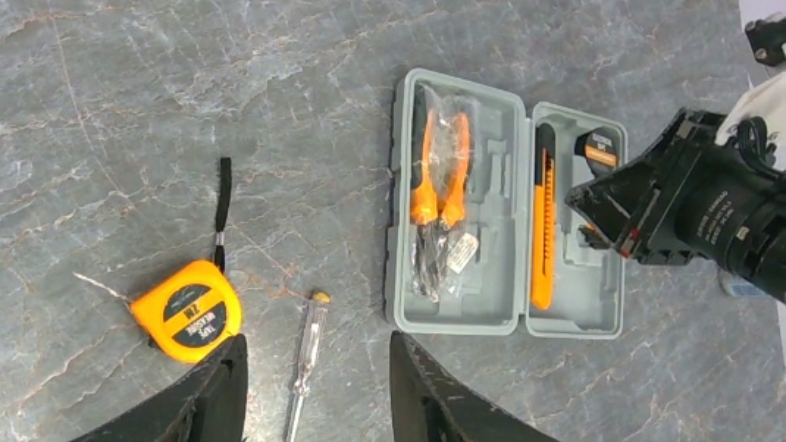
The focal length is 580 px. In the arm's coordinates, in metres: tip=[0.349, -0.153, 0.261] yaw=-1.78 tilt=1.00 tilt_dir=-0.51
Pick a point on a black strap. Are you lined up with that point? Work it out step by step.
Black strap: pixel (225, 160)
Spot straight below the gripper: (164, 328)
Error right in the image ≈ 0.040 m
Error up in the image ≈ 0.113 m
Image right, in the arm's axes = (cos(yaw), sin(yaw)) = (cos(-1.78), sin(-1.78)) = (-0.208, -0.978)
Image up, in the arm's axes = (-sin(yaw), cos(yaw)) = (0.978, -0.208)
Move = error right × image right + error up × image up = 0.040 × (-0.208, -0.978) + 0.113 × (0.978, -0.208) = (0.102, -0.063) m
New position = tip + move = (0.349, -0.153) + (0.102, -0.063) = (0.451, -0.216) m
Distance to move = √(0.102² + (-0.063)²) = 0.120 m
Lined up (within 0.02 m)? 0.120 ≥ 0.02, so no
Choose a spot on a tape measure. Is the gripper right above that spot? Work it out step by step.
Tape measure: pixel (190, 314)
Spot straight below the gripper: (164, 328)
Error right in the image ≈ 0.016 m
Error up in the image ≈ 0.007 m
Image right, in the arm's axes = (cos(yaw), sin(yaw)) = (cos(-1.78), sin(-1.78)) = (-0.208, -0.978)
Image up, in the arm's axes = (-sin(yaw), cos(yaw)) = (0.978, -0.208)
Move = error right × image right + error up × image up = 0.016 × (-0.208, -0.978) + 0.007 × (0.978, -0.208) = (0.004, -0.017) m
New position = tip + move = (0.349, -0.153) + (0.004, -0.017) = (0.353, -0.170) m
Distance to move = √(0.004² + (-0.017)²) = 0.017 m
Lined up (within 0.02 m)? 0.017 < 0.02, so yes
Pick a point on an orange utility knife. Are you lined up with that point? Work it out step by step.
Orange utility knife: pixel (542, 235)
Spot straight below the gripper: (164, 328)
Error right in the image ≈ 0.313 m
Error up in the image ≈ 0.075 m
Image right, in the arm's axes = (cos(yaw), sin(yaw)) = (cos(-1.78), sin(-1.78)) = (-0.208, -0.978)
Image up, in the arm's axes = (-sin(yaw), cos(yaw)) = (0.978, -0.208)
Move = error right × image right + error up × image up = 0.313 × (-0.208, -0.978) + 0.075 × (0.978, -0.208) = (0.008, -0.322) m
New position = tip + move = (0.349, -0.153) + (0.008, -0.322) = (0.357, -0.475) m
Distance to move = √(0.008² + (-0.322)²) = 0.322 m
Lined up (within 0.02 m)? 0.322 ≥ 0.02, so no
